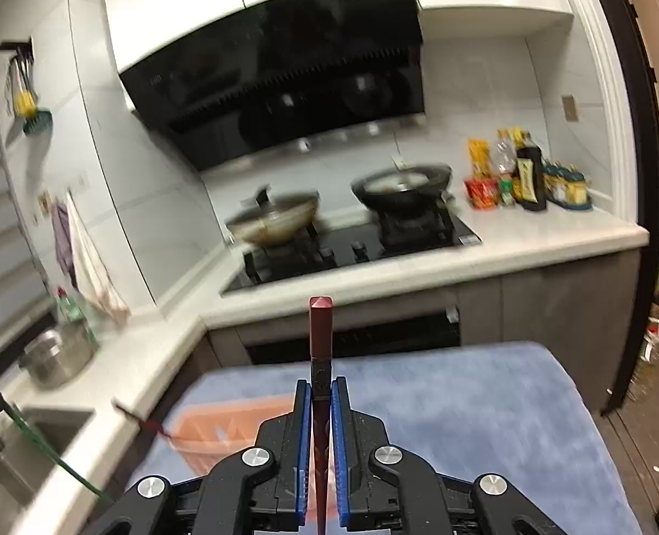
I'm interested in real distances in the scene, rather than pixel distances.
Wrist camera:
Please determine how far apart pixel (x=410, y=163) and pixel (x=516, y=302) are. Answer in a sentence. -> The estimated distance from pixel (x=516, y=302) to pixel (x=410, y=163) is 0.694 metres.
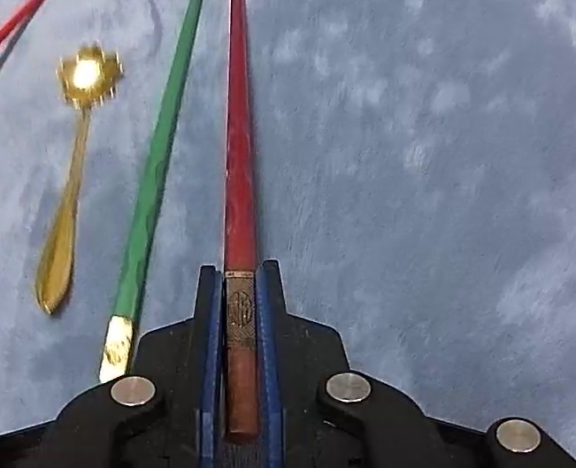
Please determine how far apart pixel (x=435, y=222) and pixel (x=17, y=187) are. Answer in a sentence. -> The estimated distance from pixel (x=17, y=187) to pixel (x=435, y=222) is 0.154 metres.
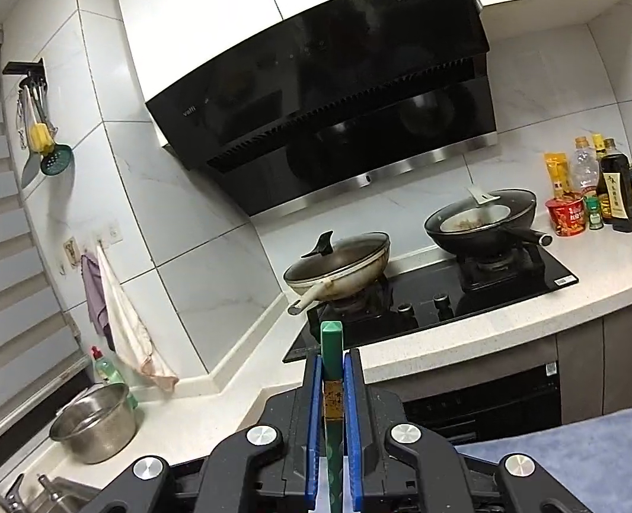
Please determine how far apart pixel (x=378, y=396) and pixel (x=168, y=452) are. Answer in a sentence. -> The estimated distance from pixel (x=168, y=452) to pixel (x=378, y=396) is 0.779 metres.
